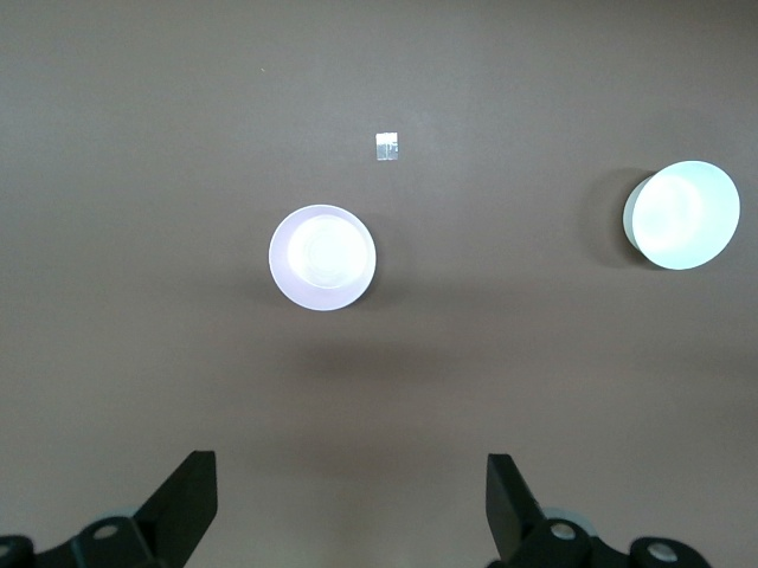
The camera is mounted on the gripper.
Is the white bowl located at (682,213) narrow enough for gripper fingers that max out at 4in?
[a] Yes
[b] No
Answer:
[b]
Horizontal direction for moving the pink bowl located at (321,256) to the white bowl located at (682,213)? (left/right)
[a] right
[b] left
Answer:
[a]
